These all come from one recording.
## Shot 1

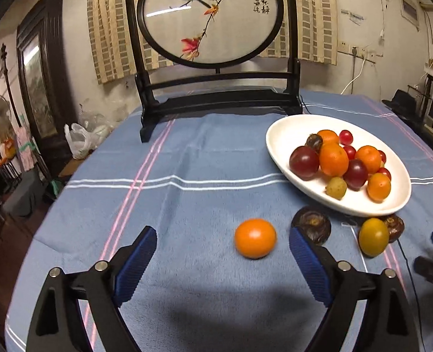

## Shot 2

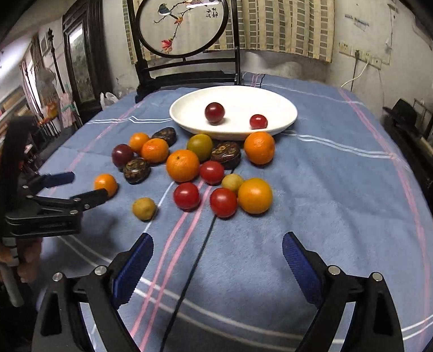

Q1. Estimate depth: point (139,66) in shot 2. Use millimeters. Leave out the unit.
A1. 488

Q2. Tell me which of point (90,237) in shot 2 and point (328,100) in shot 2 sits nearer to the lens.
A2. point (90,237) in shot 2

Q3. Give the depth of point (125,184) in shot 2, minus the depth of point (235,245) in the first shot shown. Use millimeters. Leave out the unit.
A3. 61

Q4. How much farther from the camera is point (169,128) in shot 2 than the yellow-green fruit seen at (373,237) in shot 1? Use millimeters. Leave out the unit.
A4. 174

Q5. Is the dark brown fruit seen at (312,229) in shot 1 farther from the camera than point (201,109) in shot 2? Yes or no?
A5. No.

